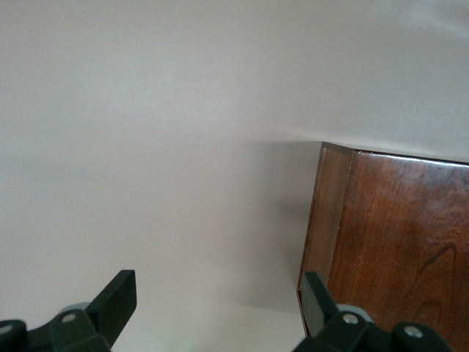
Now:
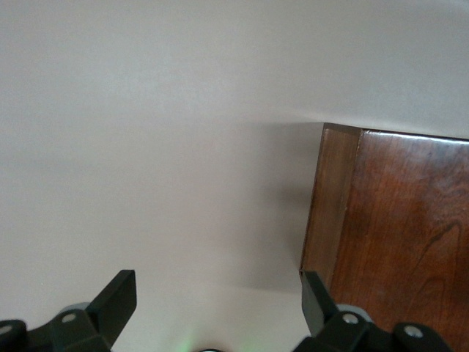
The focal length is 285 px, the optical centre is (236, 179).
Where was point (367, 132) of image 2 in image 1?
[359, 153]
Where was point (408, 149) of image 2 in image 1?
[400, 171]
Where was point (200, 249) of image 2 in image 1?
[198, 264]
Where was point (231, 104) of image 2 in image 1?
[232, 122]
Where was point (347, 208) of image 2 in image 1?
[340, 228]
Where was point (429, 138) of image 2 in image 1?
[421, 160]
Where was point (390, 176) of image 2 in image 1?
[382, 197]
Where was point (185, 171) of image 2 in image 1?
[185, 186]
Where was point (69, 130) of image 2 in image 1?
[76, 145]
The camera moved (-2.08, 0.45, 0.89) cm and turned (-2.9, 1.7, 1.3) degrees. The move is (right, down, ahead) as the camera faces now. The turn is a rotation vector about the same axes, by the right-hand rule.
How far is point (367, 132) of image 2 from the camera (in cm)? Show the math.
In image 1: (359, 153)
Lens distortion: small
With the camera's turn undone = (359, 153) rotated by (2.9, -1.7, -1.3) degrees = (349, 136)
Parallax in x = 349 − 367 = -18 px
Pixels from centre = 349 − 236 = 113 px
Depth = (focal length × move right − pixels from centre × move ahead) ÷ parallax = (285 × (-2.08) − 113 × 0.89) ÷ (-18) = (-592.8 − 100.57) ÷ (-18) = -693.37 ÷ (-18) = 38.5 cm
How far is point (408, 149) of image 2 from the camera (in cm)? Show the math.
In image 1: (400, 171)
Lens distortion: small
With the camera's turn undone = (400, 171) rotated by (2.9, -1.7, -1.3) degrees = (389, 153)
Parallax in x = 389 − 408 = -19 px
Pixels from centre = 389 − 236 = 153 px
Depth = (focal length × move right − pixels from centre × move ahead) ÷ parallax = (285 × (-2.08) − 153 × 0.89) ÷ (-19) = (-592.8 − 136.17) ÷ (-19) = -728.97 ÷ (-19) = 38.4 cm
